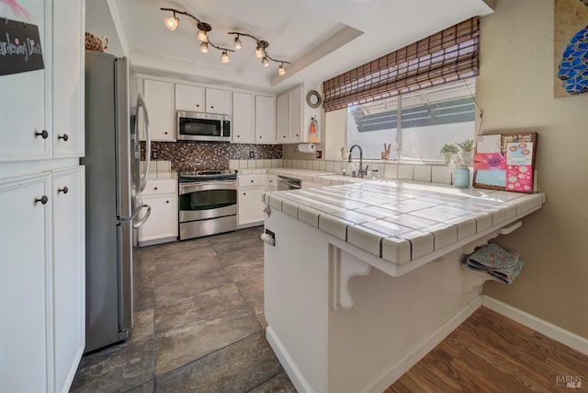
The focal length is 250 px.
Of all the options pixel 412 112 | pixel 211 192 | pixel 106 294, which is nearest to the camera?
pixel 106 294

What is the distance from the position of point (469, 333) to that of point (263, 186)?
3041 millimetres

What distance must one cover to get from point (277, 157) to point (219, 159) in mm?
1102

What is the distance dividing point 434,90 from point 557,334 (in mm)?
2027

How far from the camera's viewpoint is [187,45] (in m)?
2.83

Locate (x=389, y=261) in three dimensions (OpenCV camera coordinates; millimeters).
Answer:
(256, 175, 670)

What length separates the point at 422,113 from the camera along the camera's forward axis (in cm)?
248

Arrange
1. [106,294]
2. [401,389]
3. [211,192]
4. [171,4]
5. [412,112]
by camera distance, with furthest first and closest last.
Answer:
[211,192]
[412,112]
[171,4]
[106,294]
[401,389]

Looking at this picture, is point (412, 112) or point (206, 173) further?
point (206, 173)

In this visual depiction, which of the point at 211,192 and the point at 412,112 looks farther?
the point at 211,192

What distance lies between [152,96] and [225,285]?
2.65 meters

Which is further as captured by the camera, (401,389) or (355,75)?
(355,75)

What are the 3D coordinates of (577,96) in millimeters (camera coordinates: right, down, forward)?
(1572, -555, 1381)

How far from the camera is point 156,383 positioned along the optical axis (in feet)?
3.99

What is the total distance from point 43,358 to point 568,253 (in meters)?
2.59

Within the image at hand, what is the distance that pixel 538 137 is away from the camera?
154 centimetres

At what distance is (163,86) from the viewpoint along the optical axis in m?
3.30

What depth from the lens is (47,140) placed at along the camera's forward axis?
89cm

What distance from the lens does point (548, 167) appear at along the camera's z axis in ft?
4.96

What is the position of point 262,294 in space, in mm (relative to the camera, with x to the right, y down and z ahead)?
(-255, 791, 2004)

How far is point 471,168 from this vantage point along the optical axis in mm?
1864

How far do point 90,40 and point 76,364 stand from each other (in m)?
1.69

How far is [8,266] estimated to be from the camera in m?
0.69
